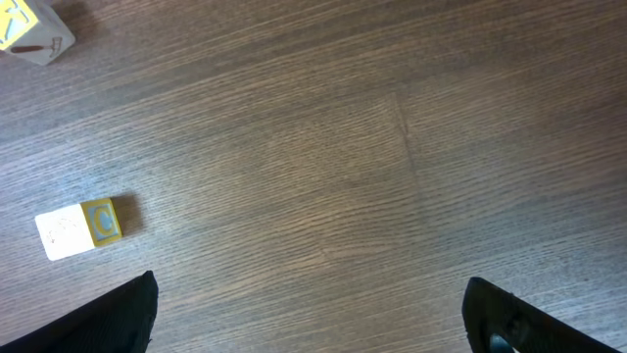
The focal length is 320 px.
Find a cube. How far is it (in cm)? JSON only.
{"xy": [79, 226], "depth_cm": 19.4}
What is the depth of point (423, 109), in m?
0.219
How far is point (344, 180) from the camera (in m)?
0.221
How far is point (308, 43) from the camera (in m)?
0.219
